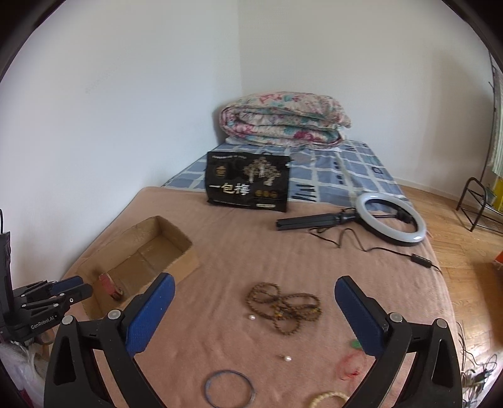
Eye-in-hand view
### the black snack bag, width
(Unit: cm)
I'd say 15.0 cm.

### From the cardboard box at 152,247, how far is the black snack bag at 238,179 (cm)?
I'd say 28.6 cm.

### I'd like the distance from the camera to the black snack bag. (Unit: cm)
The camera is 51.9 cm from the black snack bag.

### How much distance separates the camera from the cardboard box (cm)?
I'd estimate 42.2 cm.

